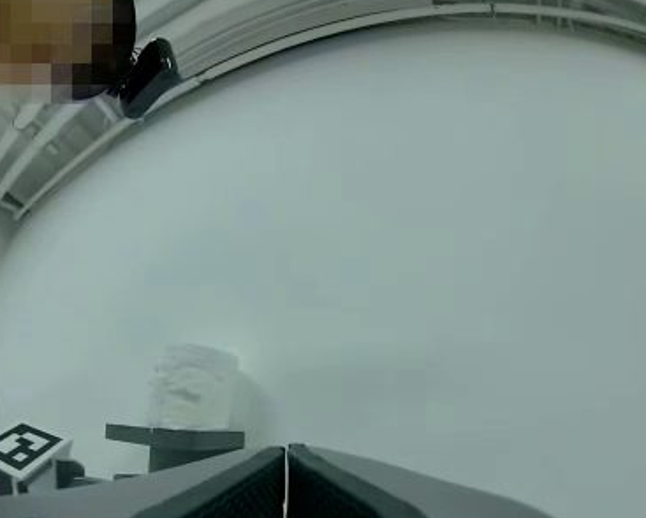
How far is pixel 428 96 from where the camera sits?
66.8 cm

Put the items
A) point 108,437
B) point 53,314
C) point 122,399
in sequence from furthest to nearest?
1. point 53,314
2. point 122,399
3. point 108,437

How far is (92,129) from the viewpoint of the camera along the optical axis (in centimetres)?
142.6

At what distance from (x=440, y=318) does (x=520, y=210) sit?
245 millimetres

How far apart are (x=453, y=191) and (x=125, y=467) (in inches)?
28.63

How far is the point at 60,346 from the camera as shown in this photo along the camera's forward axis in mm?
474

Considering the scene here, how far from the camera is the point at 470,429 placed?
0.245 metres

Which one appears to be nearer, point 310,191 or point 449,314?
point 449,314

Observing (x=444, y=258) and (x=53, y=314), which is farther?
(x=53, y=314)

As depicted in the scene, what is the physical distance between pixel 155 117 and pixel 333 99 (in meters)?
1.151

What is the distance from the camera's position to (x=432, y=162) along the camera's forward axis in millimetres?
505

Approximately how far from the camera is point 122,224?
0.693 m

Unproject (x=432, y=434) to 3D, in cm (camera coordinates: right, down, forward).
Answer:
(12.9, 18.9, 25.1)

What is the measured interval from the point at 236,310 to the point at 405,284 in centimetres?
26.0

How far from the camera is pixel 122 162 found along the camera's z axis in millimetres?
1045

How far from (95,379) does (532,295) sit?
77.7cm

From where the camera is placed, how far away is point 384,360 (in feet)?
1.027

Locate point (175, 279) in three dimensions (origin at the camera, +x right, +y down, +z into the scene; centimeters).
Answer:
(-29.6, 3.3, 48.4)

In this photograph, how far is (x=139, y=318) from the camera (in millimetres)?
450

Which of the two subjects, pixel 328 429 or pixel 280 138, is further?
pixel 280 138

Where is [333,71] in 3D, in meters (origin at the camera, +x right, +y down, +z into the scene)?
(0.053, -0.691, 0.919)

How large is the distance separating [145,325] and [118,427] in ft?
0.790

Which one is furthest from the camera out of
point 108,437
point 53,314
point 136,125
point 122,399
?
point 136,125
